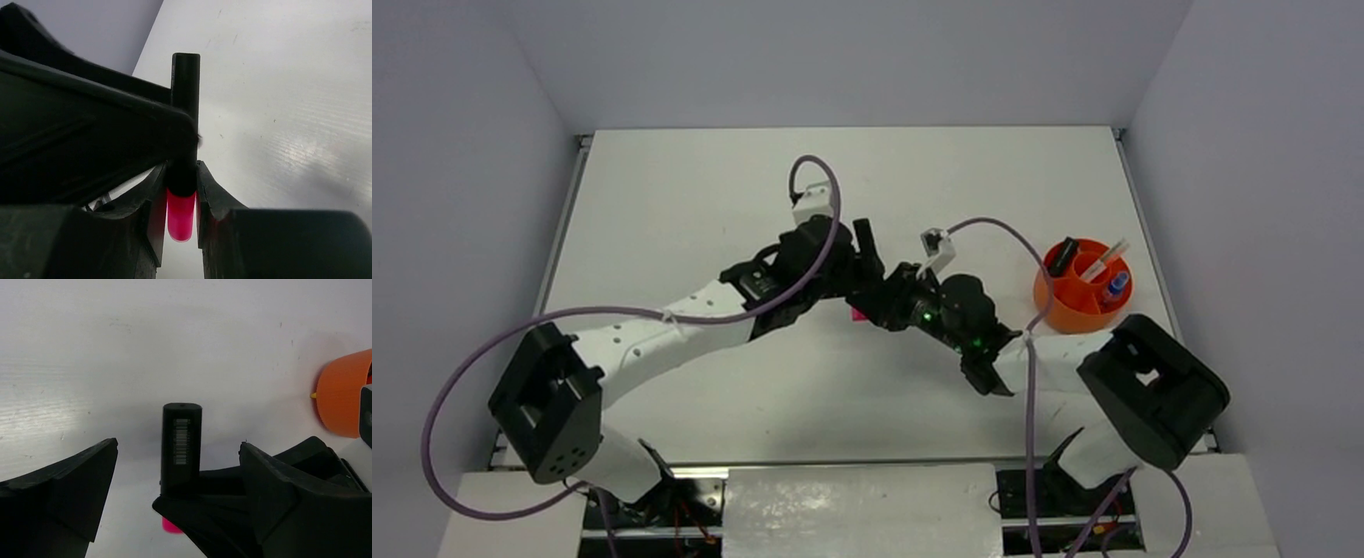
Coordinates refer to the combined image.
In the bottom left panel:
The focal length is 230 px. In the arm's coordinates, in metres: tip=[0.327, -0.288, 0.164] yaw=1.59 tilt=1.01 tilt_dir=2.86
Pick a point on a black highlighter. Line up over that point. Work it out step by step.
Black highlighter: at (181, 450)
Where the gripper would land: (176, 446)
Error right in the picture ≈ 0.004 m
Error up in the picture ≈ -0.003 m
Picture right, in the arm's axes = (cos(yaw), sin(yaw)) = (cos(1.59), sin(1.59)) = (-0.019, 1.000)
Picture up, in the arm's axes = (-sin(yaw), cos(yaw)) = (-1.000, -0.019)
Move = error right × picture right + error up × picture up = 0.004 × (-0.019, 1.000) + (-0.003) × (-1.000, -0.019) = (0.003, 0.004) m
Target = tip + move = (0.327, -0.288) + (0.003, 0.004) = (0.330, -0.284) m
Length of the move = √(0.003² + 0.004²) = 0.005 m
Lined up already (within 0.02 m)? 0.005 < 0.02, so yes
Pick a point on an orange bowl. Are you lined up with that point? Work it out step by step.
Orange bowl: at (346, 395)
Where the gripper would land: (176, 446)
Error right in the picture ≈ 0.298 m
Error up in the picture ≈ 0.065 m
Picture right, in the arm's axes = (cos(yaw), sin(yaw)) = (cos(1.59), sin(1.59)) = (-0.019, 1.000)
Picture up, in the arm's axes = (-sin(yaw), cos(yaw)) = (-1.000, -0.019)
Move = error right × picture right + error up × picture up = 0.298 × (-0.019, 1.000) + 0.065 × (-1.000, -0.019) = (-0.071, 0.297) m
Target = tip + move = (0.327, -0.288) + (-0.071, 0.297) = (0.256, 0.009) m
Length of the move = √((-0.071)² + 0.297²) = 0.305 m
Lined up (within 0.02 m)? 0.305 ≥ 0.02, so no
